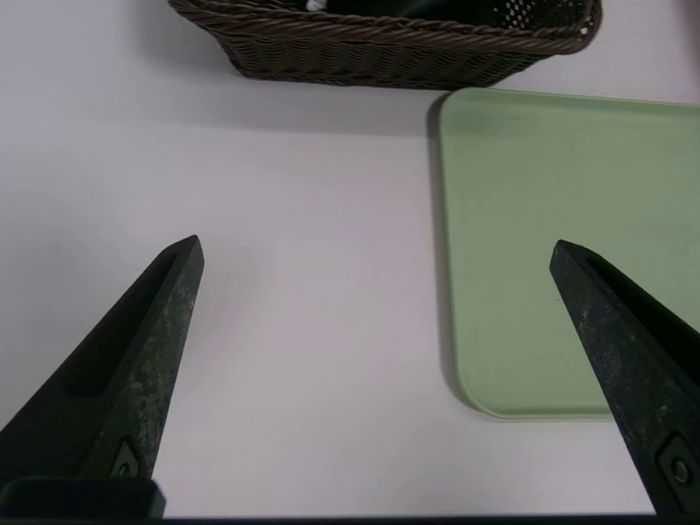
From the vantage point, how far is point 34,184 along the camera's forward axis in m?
0.347

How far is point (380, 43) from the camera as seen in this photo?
318mm

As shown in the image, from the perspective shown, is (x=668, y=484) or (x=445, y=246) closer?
(x=668, y=484)

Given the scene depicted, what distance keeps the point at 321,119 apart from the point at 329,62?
0.047 meters

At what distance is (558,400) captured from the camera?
0.337m

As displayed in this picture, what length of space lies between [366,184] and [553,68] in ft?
0.717

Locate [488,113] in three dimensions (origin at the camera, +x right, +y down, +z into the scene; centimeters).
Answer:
(12.0, -12.9, 41.0)

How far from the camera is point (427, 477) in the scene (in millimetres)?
312

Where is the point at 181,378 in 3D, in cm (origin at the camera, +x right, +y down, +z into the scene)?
(-11.4, 7.9, 31.5)

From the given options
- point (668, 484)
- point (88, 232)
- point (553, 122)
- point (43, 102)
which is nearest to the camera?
point (668, 484)

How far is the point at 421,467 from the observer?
0.314 metres

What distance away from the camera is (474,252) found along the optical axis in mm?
366

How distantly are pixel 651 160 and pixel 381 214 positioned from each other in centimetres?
24.8

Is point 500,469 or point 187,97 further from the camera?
point 187,97

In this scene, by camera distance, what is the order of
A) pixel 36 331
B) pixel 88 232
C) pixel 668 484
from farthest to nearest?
pixel 88 232 → pixel 36 331 → pixel 668 484

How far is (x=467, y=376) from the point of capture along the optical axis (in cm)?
33.5

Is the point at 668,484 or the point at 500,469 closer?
the point at 668,484

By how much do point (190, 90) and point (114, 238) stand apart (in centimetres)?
14.0

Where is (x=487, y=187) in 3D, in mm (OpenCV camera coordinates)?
(112, -61, 386)

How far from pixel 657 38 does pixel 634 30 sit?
0.076 ft

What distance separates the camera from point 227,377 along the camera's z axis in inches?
12.54

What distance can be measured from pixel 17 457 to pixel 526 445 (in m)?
0.328

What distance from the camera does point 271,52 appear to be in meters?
0.344
